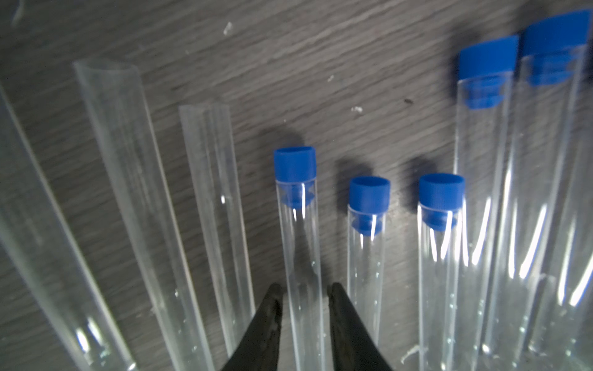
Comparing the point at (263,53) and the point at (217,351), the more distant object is the point at (217,351).
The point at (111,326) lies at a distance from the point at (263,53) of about 5.1 inches.
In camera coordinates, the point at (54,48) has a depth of 2.7 inches.
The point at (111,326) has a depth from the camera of 3.7 inches.
